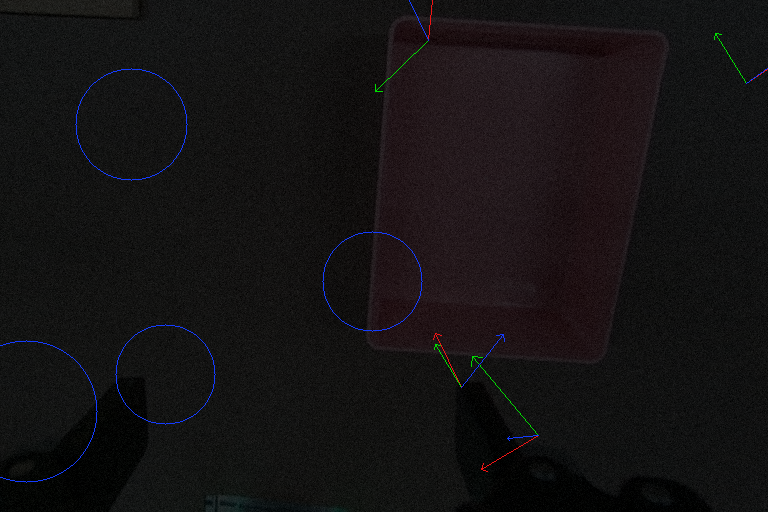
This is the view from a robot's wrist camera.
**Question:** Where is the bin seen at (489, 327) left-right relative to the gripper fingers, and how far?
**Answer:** right: 17.6 centimeters

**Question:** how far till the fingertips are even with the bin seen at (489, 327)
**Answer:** ~39.3 centimeters

